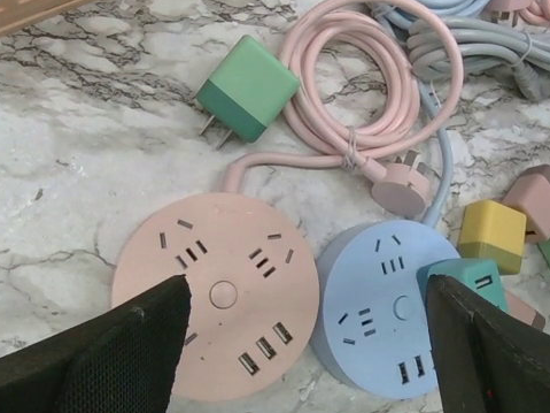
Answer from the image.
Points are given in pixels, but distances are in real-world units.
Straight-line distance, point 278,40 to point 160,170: 11.3 cm.
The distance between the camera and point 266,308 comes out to 26.7 cm.
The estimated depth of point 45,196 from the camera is 27.0 cm.
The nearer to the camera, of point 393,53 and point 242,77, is point 242,77.
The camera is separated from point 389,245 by 29.5 cm.
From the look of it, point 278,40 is 32.2 cm from the camera.
